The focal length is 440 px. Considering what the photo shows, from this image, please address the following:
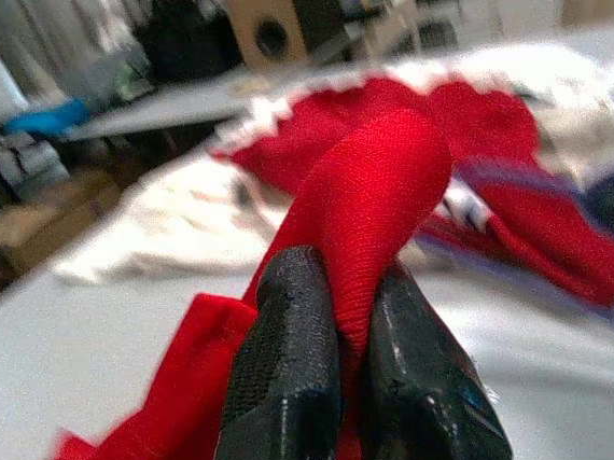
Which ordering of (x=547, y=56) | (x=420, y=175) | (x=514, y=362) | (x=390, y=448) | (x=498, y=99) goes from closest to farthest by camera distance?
(x=390, y=448) < (x=420, y=175) < (x=514, y=362) < (x=498, y=99) < (x=547, y=56)

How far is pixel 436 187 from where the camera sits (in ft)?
0.27

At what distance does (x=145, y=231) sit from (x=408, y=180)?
1.597ft

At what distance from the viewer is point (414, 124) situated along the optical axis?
0.277 ft

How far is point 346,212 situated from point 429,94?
45.6cm

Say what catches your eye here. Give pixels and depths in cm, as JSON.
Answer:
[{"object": "crumpled red cotton shirt", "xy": [366, 195], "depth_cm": 7.6}]

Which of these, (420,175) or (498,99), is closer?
(420,175)

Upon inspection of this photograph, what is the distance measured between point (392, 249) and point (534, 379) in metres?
0.24

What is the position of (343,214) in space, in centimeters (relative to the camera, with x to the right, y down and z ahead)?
(0.6, -0.3, 7.6)

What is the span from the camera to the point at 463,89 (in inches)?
17.95

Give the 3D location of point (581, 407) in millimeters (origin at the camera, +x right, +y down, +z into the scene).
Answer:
(151, 98, 242)

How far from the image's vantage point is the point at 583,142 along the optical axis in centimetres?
39.2

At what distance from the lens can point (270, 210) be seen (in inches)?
17.44

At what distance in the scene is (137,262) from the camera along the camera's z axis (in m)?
0.47

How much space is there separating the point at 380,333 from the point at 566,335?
0.27 metres

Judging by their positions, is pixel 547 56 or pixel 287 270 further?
pixel 547 56

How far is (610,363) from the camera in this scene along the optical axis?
0.845ft

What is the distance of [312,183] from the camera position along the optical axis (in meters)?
0.09
